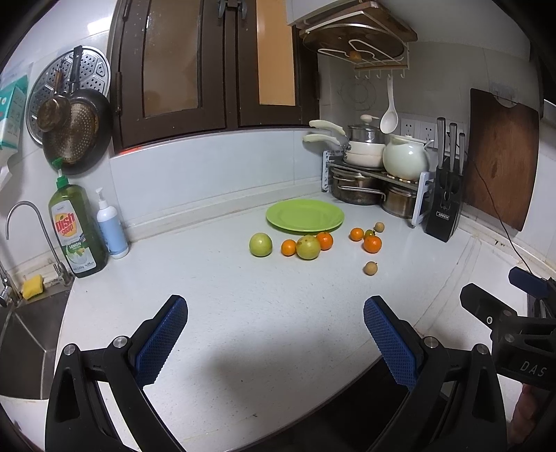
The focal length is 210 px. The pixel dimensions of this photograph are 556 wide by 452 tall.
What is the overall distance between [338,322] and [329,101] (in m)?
0.803

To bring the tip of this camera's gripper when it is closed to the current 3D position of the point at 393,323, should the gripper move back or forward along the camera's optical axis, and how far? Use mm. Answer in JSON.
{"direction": "back", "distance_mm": 53}

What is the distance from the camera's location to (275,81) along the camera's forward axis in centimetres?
64.5

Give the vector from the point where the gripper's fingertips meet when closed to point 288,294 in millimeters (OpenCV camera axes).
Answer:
(21, 66, 222)

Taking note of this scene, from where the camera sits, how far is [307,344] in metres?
0.263

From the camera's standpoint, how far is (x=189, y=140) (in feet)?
1.719

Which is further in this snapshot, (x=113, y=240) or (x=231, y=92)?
(x=231, y=92)

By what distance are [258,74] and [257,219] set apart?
525 mm

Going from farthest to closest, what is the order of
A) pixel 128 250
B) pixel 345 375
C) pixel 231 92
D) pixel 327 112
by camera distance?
pixel 327 112 > pixel 231 92 > pixel 128 250 > pixel 345 375

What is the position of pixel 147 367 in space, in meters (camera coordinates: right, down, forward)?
(-0.050, 0.052, 0.061)

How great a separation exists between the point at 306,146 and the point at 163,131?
0.504m

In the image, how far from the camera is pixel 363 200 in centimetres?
70.4

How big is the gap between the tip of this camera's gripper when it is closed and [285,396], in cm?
16.5

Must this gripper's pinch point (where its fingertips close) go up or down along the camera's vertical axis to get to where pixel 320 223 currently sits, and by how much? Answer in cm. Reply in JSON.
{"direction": "up", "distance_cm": 6.9}

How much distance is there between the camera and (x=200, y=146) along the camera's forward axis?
0.549m

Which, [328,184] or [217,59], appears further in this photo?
[328,184]

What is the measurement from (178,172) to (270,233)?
31.6 cm

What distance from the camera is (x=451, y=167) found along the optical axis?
1.272 feet

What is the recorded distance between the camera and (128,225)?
0.514 meters

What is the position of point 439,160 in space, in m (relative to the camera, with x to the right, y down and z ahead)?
(0.429, -0.195, 0.412)

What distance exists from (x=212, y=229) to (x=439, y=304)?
0.572 metres

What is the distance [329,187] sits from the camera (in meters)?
0.830

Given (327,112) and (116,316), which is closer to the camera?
(116,316)

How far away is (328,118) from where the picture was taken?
2.478ft

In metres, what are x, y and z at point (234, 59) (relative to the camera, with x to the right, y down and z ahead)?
(-0.138, -0.584, 0.520)

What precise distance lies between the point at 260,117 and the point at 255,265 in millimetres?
531

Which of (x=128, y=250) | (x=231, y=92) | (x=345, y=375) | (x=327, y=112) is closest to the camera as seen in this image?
(x=345, y=375)
